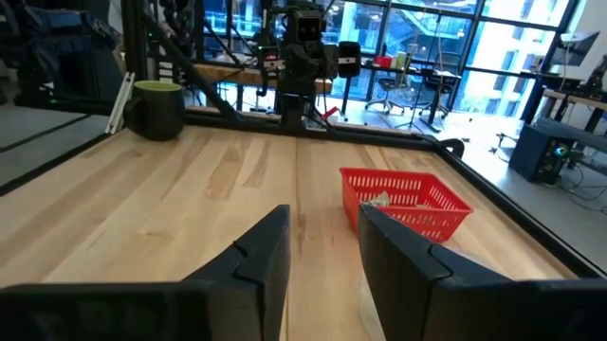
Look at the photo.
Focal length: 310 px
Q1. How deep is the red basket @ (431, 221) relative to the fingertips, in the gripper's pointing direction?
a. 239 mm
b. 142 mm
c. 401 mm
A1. a

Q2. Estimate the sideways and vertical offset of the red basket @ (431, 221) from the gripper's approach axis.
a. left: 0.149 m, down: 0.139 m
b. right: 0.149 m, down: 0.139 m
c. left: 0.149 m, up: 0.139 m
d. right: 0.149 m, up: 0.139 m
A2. b

